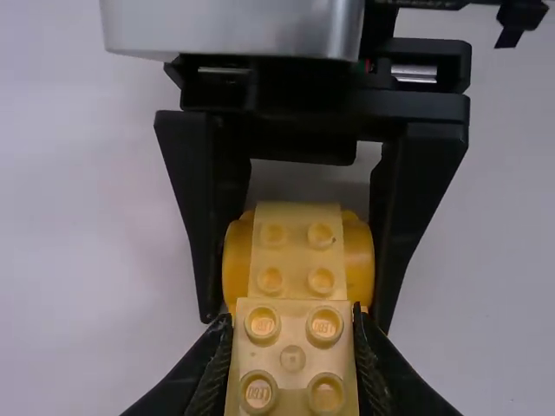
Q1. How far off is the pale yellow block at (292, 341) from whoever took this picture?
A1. About 9.1 cm.

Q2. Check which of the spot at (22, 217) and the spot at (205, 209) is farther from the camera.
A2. the spot at (22, 217)

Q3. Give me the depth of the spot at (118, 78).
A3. Somewhere near 22.6 cm.

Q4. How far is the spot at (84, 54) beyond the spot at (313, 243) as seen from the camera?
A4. The spot at (84, 54) is farther by 12.7 cm.

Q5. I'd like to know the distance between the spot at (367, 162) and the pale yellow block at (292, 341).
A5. Close to 12.2 cm.

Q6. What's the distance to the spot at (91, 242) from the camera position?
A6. It's about 16.1 cm away.

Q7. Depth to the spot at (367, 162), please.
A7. Roughly 18.7 cm.

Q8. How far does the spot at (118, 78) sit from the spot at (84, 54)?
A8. It comes to 4.3 cm.

